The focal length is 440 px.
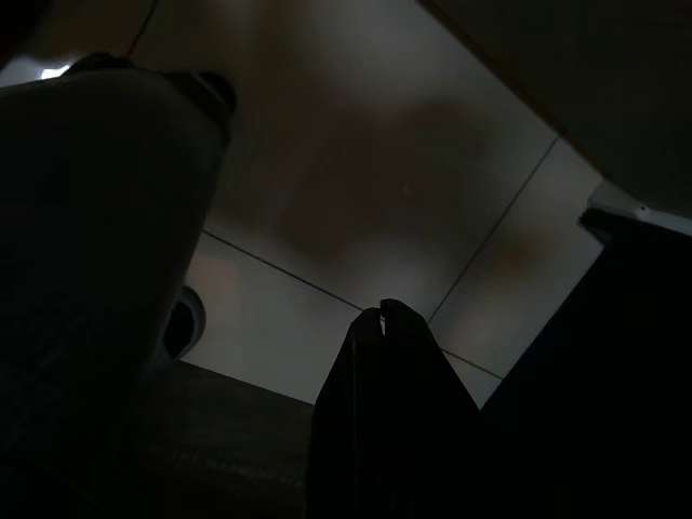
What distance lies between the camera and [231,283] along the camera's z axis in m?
0.612

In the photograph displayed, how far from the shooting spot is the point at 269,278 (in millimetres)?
624

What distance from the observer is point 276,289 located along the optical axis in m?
0.632

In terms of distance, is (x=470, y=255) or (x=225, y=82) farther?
(x=470, y=255)

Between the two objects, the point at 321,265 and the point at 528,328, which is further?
the point at 528,328

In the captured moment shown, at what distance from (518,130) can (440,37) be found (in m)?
0.181

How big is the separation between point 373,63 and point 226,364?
0.470 meters

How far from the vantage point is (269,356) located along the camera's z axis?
66.4cm

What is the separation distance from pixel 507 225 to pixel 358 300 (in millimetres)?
265

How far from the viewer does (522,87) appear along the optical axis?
1.897 feet

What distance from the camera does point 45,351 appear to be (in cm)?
9.3

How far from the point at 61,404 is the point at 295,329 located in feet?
1.901

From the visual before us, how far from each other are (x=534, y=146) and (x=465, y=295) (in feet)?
0.836

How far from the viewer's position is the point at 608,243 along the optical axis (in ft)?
2.488

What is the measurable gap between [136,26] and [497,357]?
739mm

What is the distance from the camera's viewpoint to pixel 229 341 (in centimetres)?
63.9

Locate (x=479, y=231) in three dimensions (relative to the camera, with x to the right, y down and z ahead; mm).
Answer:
(209, -27, 686)

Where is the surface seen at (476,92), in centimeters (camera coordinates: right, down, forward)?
(17.8, -21.4, 59.8)

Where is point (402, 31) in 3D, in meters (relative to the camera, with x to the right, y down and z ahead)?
(0.071, -0.271, 0.546)

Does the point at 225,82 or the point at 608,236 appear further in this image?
the point at 608,236

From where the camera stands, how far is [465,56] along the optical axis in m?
0.574
